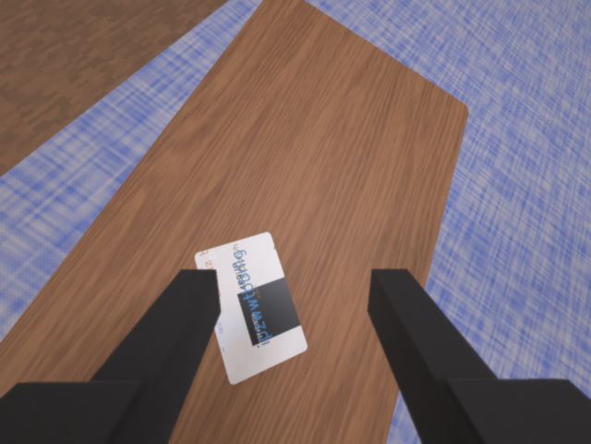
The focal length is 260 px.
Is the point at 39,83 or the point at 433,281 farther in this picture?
the point at 39,83

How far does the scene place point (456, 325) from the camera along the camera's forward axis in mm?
212

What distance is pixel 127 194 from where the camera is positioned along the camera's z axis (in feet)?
0.557

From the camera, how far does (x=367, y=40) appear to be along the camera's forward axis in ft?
0.868

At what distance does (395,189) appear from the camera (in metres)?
0.227

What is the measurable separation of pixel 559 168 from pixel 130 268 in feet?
1.441

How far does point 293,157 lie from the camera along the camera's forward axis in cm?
20.8

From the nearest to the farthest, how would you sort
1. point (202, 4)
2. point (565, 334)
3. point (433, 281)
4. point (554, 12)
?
point (433, 281) < point (565, 334) < point (554, 12) < point (202, 4)

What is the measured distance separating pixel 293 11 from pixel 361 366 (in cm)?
31.6

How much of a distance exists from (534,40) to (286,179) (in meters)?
0.420

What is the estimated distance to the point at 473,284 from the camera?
8.88 inches

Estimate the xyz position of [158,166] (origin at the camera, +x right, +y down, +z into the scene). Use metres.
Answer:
(-0.096, -0.039, 0.179)

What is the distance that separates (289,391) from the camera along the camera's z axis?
0.166 metres

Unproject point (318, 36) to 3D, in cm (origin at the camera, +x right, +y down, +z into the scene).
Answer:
(2.2, -17.9, 24.6)

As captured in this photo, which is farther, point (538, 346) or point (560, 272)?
point (560, 272)

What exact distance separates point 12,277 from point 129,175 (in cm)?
8.4

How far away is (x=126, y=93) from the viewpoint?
0.187 meters
